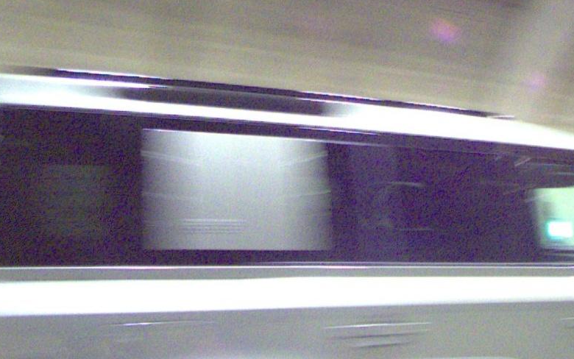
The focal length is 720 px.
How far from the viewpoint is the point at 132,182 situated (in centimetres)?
222

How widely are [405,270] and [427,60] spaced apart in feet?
38.2

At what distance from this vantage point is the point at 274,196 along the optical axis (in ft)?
12.8

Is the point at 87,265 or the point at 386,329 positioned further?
the point at 386,329

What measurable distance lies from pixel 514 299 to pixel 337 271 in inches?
27.0

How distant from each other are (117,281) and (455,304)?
1.10m

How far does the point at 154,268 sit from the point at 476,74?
12.7m

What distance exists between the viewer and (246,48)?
40.4 ft

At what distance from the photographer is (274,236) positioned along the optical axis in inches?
155

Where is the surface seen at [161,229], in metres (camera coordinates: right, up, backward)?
(-0.35, -0.14, -2.19)

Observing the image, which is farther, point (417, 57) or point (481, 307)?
point (417, 57)

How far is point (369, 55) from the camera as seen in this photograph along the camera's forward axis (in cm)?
1297

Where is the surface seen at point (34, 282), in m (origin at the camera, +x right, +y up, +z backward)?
(-0.65, -0.26, -2.03)

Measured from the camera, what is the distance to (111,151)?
2.25 metres

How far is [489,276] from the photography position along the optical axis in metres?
2.61

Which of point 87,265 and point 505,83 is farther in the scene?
point 505,83

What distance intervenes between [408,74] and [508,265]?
10.7m

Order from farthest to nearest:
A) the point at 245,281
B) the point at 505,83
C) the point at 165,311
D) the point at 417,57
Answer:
the point at 505,83
the point at 417,57
the point at 245,281
the point at 165,311

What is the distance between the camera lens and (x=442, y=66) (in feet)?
44.5

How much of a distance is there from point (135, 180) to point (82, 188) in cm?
18

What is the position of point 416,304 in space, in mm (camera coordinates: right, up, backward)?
(439, -407, -2405)

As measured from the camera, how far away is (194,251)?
2.27m

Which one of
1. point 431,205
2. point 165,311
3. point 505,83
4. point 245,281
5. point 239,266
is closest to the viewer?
point 165,311
